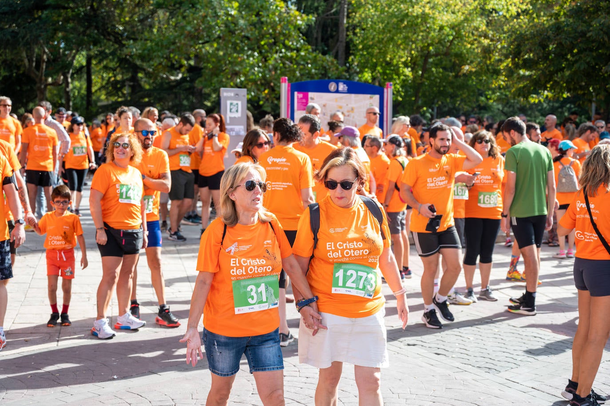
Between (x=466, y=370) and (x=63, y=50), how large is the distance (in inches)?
1234

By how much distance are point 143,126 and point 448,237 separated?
11.4ft

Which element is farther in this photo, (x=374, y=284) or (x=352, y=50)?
(x=352, y=50)

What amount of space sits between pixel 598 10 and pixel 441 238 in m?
14.3

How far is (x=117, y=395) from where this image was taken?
4.68 meters

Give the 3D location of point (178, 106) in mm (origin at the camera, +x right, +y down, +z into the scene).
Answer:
(-5376, -4091, 27125)

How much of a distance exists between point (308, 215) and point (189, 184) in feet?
25.9

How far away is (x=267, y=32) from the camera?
19203mm

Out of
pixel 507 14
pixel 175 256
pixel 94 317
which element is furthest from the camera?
pixel 507 14

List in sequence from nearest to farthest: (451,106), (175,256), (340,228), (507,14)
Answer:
1. (340,228)
2. (175,256)
3. (507,14)
4. (451,106)

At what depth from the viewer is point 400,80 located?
25031 millimetres

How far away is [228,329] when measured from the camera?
3.57m

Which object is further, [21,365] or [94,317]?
[94,317]

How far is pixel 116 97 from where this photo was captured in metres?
32.1

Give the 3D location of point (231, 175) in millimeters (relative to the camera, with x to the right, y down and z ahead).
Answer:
(-427, -160, 3682)

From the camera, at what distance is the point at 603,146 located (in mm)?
4766

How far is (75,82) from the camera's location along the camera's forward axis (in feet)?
187

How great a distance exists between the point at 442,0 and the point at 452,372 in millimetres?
21195

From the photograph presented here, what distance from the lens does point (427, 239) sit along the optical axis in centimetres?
657

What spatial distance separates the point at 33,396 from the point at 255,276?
87.7 inches

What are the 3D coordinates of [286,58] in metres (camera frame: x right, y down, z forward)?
(-0.58, -4.48, 19.75)

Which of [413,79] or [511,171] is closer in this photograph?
[511,171]

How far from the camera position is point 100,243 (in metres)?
6.00
